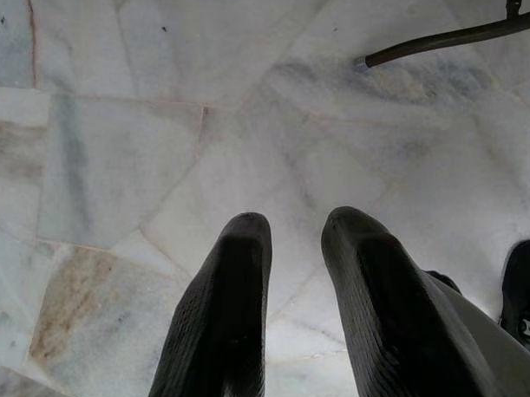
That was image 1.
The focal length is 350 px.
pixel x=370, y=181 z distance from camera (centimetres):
65
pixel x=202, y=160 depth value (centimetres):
71
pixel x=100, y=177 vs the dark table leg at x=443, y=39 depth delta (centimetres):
23
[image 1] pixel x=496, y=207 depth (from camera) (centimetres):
61
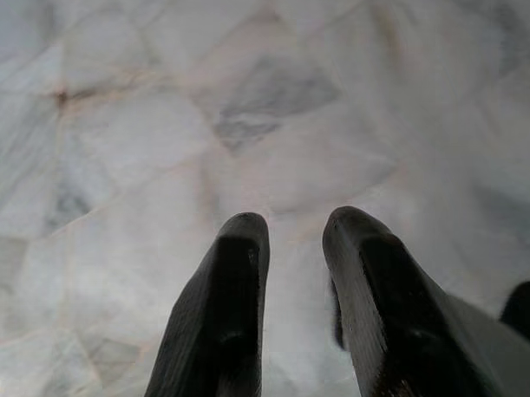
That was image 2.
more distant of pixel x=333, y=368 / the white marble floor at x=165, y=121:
white marble floor at x=165, y=121
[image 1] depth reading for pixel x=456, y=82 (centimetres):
62
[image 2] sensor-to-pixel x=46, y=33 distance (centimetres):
83
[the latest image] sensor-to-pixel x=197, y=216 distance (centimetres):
69
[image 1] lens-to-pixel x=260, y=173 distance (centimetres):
69
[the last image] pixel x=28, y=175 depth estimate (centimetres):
78
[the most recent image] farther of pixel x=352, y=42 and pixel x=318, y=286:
pixel x=352, y=42
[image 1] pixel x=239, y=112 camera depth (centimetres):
70
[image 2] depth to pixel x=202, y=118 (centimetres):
74
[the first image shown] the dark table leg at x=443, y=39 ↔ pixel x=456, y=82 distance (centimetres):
13
